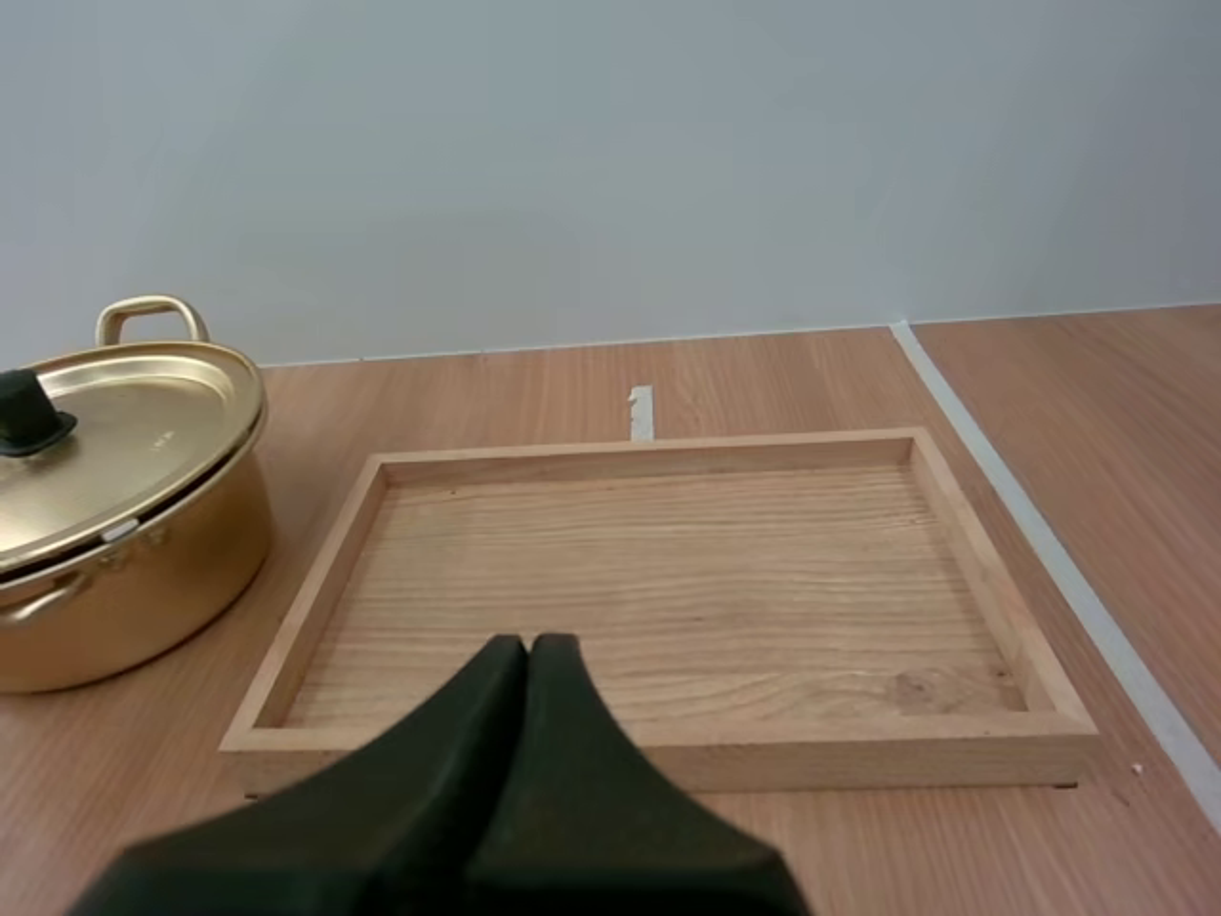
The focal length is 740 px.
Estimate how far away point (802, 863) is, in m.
0.20
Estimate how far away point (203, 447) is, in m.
0.28
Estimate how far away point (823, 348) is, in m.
0.45
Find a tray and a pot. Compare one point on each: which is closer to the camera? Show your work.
Tray: pixel (668, 594), depth ~ 28.4 cm
Pot: pixel (115, 518), depth ~ 24.1 cm
Depths: 24.1 < 28.4
Closer: pot
